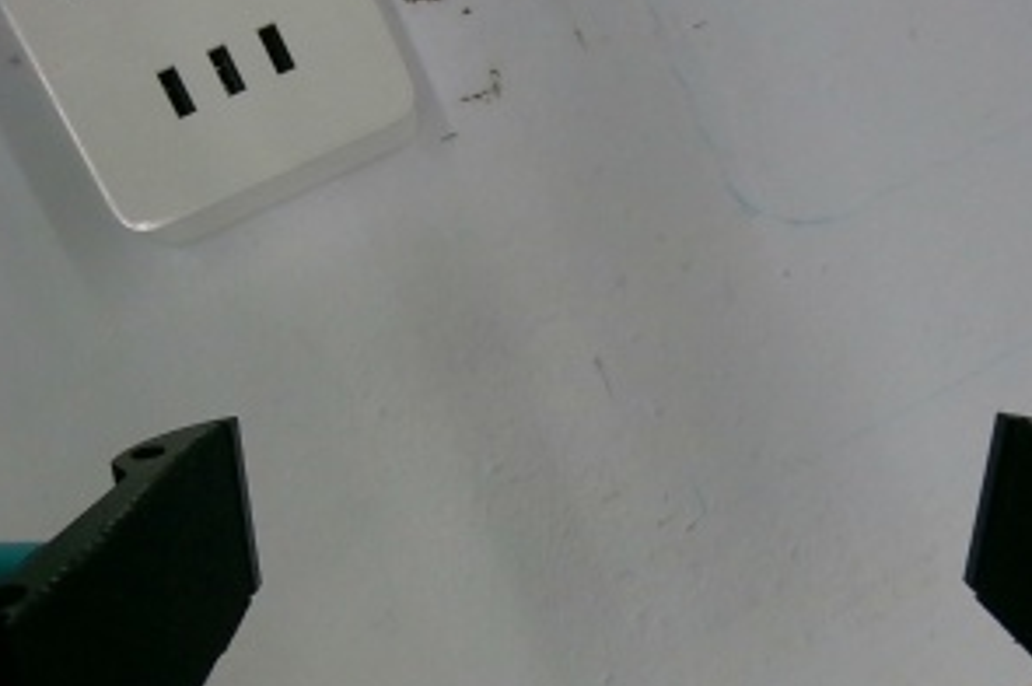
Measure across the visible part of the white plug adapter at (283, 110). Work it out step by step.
Actual size ≈ 8.9 cm
Edge pixels: (57, 110), (411, 110)
Size in the image = 411 - 57 = 354 px
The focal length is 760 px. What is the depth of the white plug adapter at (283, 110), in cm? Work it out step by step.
Distance = focal length · actual size / size in the image = 760 · 8.9 / 354 = 19.1 cm
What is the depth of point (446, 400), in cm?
24.3
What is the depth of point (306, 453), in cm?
23.8
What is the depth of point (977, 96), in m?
0.257
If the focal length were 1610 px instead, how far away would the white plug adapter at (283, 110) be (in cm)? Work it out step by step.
Distance = focal length · actual size / size in the image = 1610 · 8.9 / 354 = 40.5 cm
